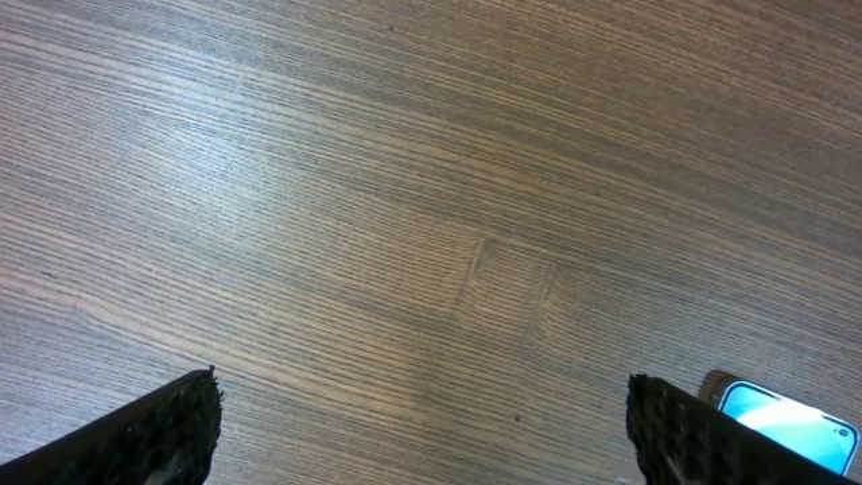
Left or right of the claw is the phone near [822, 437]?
right
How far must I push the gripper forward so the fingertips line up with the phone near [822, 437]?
around 77 millimetres
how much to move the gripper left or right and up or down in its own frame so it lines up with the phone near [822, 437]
190 millimetres right, then 104 millimetres down
